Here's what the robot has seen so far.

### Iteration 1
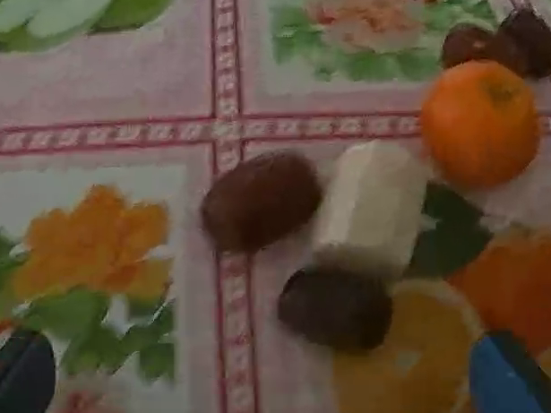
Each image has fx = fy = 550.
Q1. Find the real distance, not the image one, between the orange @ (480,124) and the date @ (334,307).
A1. A straight line from the orange @ (480,124) to the date @ (334,307) would be 61 mm long.


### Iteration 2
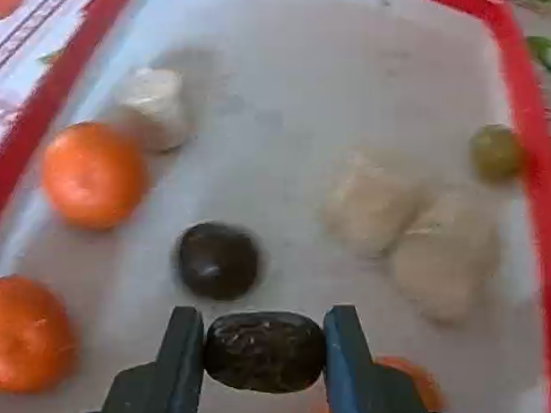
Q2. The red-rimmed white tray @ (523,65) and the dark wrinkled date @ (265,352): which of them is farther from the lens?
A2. Comparing how far the red-rimmed white tray @ (523,65) and the dark wrinkled date @ (265,352) are from the camera, the farther is the red-rimmed white tray.


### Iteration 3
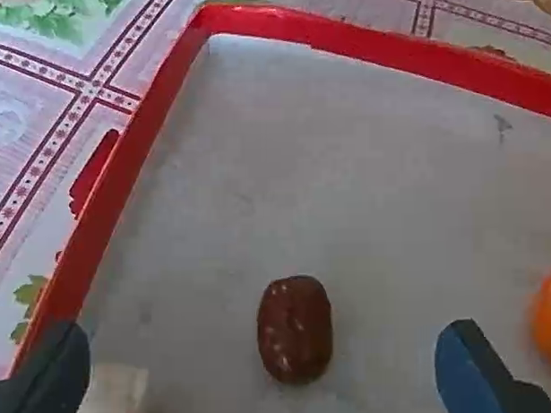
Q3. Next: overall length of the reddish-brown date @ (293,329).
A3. Along its longest axis, the reddish-brown date @ (293,329) measures 31 mm.

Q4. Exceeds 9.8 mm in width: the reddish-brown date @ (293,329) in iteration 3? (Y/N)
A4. Y.

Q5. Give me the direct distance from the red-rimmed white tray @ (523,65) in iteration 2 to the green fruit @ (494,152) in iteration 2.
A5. The straight-line distance between the red-rimmed white tray @ (523,65) in iteration 2 and the green fruit @ (494,152) in iteration 2 is 63 mm.

